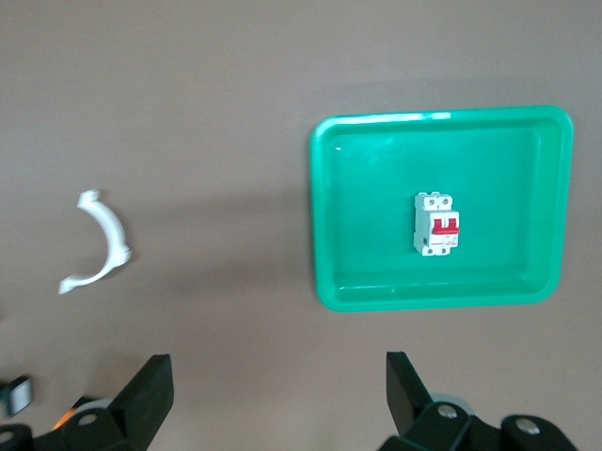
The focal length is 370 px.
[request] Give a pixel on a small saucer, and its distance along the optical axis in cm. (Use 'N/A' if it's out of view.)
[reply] N/A
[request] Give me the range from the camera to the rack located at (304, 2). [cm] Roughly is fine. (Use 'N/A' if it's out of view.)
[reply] N/A
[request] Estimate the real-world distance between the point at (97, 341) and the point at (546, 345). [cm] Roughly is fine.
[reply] roughly 68 centimetres
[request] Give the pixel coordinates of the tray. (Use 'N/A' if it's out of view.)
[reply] (434, 299)
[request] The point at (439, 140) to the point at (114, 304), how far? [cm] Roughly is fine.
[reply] roughly 52 centimetres
